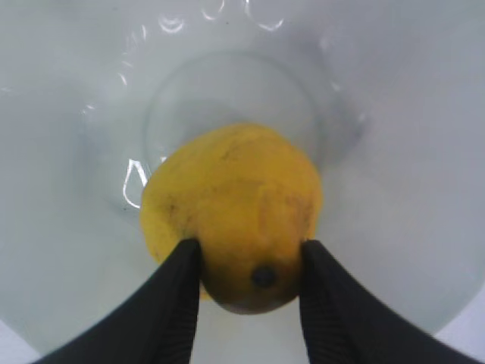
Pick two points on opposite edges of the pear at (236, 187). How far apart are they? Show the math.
Physical span ~ 6.9 cm
Edges: (204, 299), (255, 123)
Span in pixels = sqrt((255 - 204)**2 + (299 - 123)**2) = 183 px
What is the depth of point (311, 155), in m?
0.190
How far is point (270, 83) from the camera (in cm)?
19.0
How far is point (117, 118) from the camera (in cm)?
18.6
